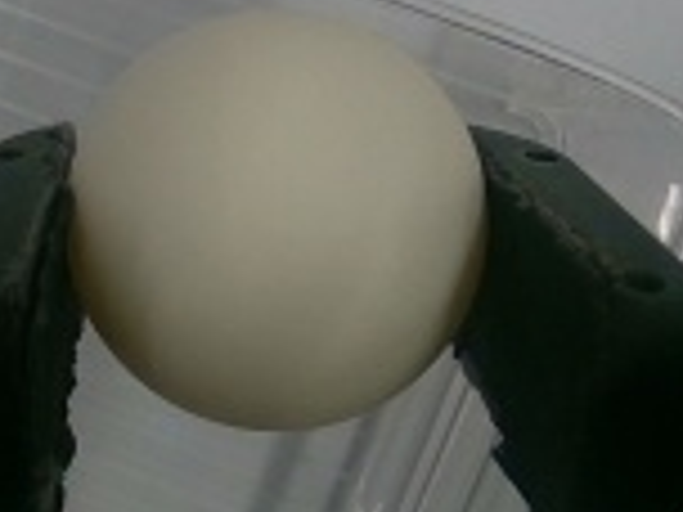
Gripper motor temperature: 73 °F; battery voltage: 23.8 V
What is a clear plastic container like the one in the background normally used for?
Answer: It is normally used for holding or storing things.
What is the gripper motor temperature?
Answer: 73 °F
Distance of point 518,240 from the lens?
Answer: Depth: 8.0 cm.
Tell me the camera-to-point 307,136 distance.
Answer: Approximately 7.6 cm.
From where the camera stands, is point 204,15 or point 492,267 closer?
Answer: That would be point 492,267.
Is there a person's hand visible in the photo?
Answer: No, there is no hand visible in the photo.
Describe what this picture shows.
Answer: A pale, smooth round ball is held between two dark gripper fingers, with a clear plastic container behind it.
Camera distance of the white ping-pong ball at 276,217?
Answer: About 7.4 cm.
